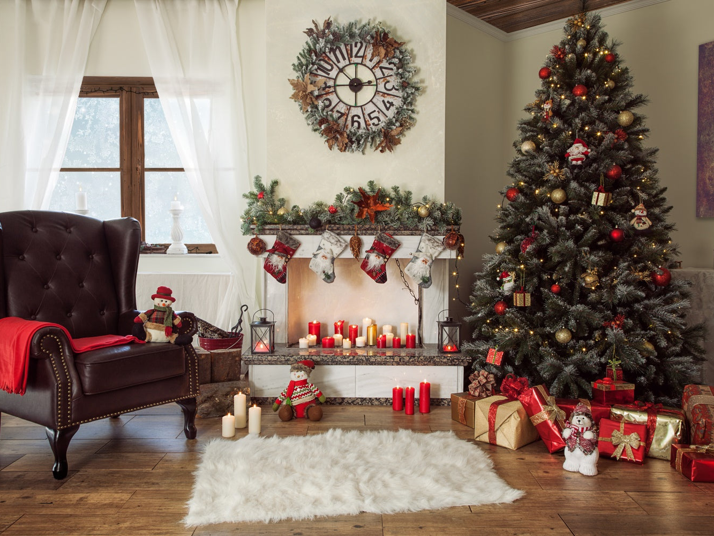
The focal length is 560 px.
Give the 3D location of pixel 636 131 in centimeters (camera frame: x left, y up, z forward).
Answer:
(-166, 82, 334)

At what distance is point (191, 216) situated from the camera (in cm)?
438

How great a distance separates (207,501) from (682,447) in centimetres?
211

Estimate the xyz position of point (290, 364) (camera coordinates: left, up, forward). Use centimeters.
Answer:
(42, -61, 350)

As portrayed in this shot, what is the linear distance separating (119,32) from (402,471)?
373 centimetres

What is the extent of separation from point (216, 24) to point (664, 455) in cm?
395

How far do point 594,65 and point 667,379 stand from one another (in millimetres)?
1923

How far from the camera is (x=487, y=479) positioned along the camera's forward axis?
2.39 m

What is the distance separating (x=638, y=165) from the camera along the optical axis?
3.32 m

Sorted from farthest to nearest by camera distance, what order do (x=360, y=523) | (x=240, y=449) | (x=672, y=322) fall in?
(x=672, y=322), (x=240, y=449), (x=360, y=523)

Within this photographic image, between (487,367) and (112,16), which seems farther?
(112,16)

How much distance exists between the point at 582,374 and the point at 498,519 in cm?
156

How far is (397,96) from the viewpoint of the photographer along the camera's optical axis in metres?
3.71

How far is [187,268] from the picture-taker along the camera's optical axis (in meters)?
4.30

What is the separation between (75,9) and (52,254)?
2.19 metres

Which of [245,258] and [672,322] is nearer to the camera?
[672,322]

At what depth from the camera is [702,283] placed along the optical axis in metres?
3.63

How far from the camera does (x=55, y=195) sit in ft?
14.2

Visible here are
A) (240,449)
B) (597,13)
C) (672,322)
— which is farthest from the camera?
(597,13)

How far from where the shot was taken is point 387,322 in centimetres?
402

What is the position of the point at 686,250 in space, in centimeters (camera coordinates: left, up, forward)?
(-235, 13, 400)

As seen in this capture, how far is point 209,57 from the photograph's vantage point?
4.15 m

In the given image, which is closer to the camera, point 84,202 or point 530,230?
point 530,230
